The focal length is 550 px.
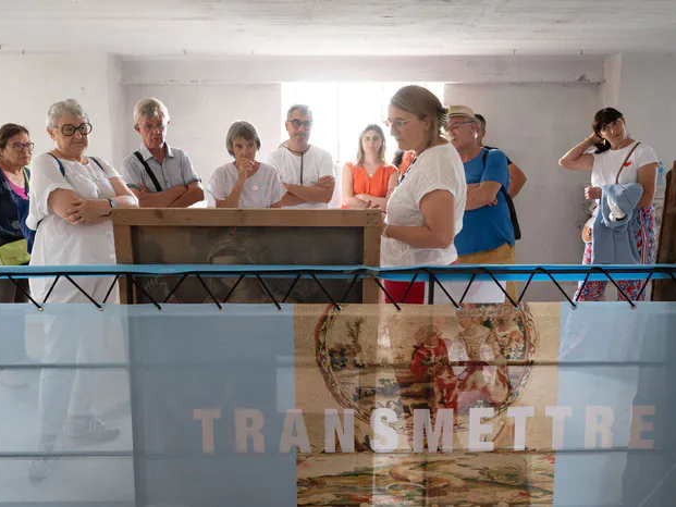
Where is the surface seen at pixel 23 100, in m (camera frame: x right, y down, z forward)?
(-3.13, -1.52, 5.39)

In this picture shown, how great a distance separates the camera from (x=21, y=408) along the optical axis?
131 centimetres

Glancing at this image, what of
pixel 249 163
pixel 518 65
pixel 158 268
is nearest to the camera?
pixel 158 268

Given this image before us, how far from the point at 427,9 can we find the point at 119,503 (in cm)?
353

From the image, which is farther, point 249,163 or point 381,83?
point 381,83

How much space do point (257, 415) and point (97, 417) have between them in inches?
15.4

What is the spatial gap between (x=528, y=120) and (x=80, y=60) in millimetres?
4680

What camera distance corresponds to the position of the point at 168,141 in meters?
5.91

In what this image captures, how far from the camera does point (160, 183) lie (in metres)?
2.90

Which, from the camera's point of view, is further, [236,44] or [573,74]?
[573,74]

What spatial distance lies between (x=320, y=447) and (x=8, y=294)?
2.24 metres

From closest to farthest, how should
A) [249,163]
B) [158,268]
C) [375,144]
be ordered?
[158,268]
[249,163]
[375,144]

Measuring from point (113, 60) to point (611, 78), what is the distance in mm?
5153

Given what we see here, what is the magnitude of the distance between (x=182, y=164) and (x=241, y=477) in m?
1.98

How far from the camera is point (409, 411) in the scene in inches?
53.8

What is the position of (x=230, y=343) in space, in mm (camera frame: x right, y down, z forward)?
(-262, 218, 1331)

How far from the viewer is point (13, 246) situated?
303 cm

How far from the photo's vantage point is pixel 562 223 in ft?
20.3

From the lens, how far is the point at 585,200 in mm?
6114

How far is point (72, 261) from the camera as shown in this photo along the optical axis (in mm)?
2087

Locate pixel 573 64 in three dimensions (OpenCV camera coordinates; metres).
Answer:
(2.49, -2.00, 5.93)

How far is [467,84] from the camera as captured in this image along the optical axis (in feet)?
19.5
